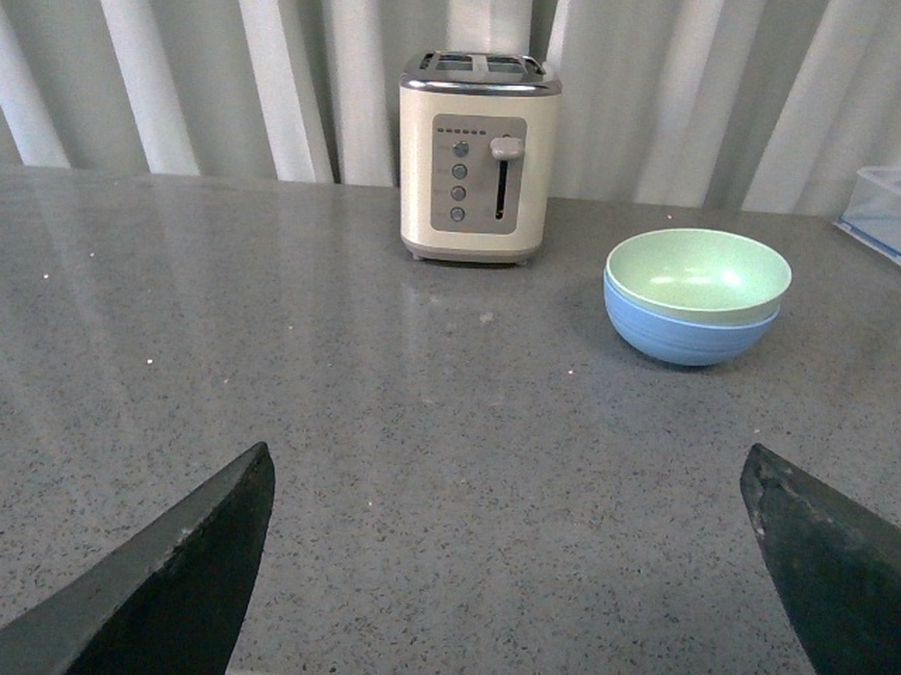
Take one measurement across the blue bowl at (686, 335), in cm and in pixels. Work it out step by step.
Physical size ~ 10.9 cm
Opposite edges: (607, 311), (754, 342)
Size in pixels = sqrt((754 - 607)**2 + (342 - 311)**2) = 150 px
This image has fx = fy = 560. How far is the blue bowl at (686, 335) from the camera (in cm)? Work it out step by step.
Distance from the camera = focal length * physical size / size in pixels = 560 * 10.9 / 150 = 40.7 cm
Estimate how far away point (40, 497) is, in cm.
31.8
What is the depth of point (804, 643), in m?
0.09
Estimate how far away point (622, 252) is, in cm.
47.9
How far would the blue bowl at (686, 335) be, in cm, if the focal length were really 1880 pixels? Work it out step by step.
Distance from the camera = focal length * physical size / size in pixels = 1880 * 10.9 / 150 = 136.6 cm
